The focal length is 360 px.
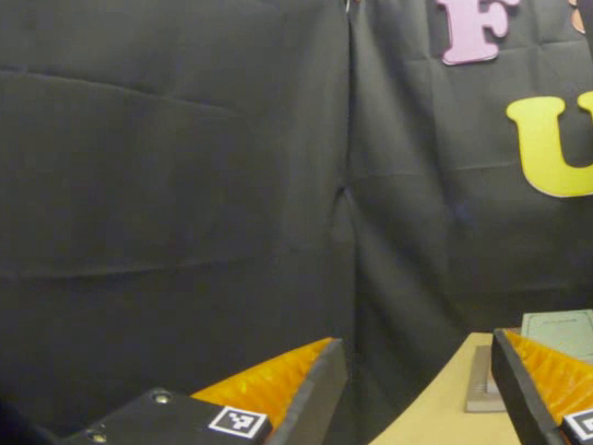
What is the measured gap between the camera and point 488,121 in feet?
3.073

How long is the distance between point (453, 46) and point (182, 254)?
3.743 feet

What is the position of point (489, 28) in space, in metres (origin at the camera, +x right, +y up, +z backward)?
(0.638, 0.774, -0.908)

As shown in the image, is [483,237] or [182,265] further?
[483,237]

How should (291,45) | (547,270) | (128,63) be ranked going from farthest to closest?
(291,45) > (547,270) > (128,63)

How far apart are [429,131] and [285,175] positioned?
0.507m

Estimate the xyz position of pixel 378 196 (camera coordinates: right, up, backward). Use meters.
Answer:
(0.279, 0.101, -1.168)

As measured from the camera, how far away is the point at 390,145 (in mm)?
1123

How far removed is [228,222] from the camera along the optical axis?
0.892 meters

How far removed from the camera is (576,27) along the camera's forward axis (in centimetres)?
71.3

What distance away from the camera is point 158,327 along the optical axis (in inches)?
30.21

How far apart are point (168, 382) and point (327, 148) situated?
3.054 ft

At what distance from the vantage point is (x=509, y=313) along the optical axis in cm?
95.2

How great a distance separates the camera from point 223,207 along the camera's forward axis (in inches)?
34.80

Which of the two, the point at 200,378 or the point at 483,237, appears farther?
the point at 483,237

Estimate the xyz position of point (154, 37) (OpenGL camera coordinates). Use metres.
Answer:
(-0.411, 0.486, -0.736)

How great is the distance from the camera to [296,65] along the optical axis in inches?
41.11

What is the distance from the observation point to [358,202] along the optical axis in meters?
1.189

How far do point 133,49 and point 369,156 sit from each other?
84.9 centimetres

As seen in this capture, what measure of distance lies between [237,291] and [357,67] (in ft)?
3.209

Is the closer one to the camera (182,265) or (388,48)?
(182,265)

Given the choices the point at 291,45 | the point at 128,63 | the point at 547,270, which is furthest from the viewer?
the point at 291,45

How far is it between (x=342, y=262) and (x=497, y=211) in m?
0.532
